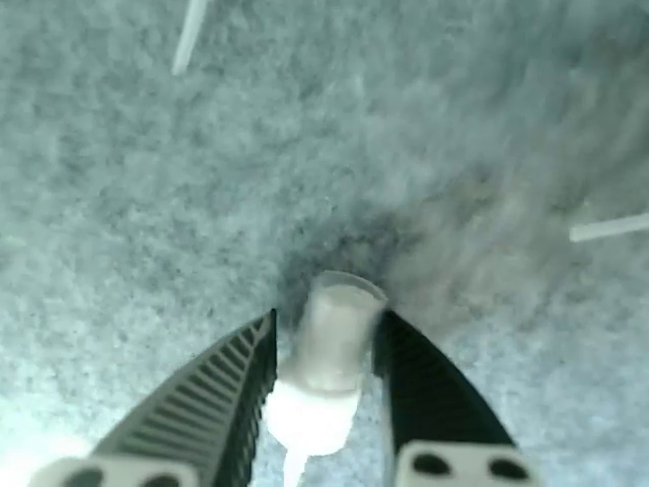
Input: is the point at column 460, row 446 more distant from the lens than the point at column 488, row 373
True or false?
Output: false
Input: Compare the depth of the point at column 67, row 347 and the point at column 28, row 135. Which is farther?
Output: I think the point at column 67, row 347.
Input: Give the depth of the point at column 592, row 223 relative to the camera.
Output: 12.6 cm.
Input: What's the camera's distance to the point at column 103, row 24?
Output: Estimated at 11.2 cm.
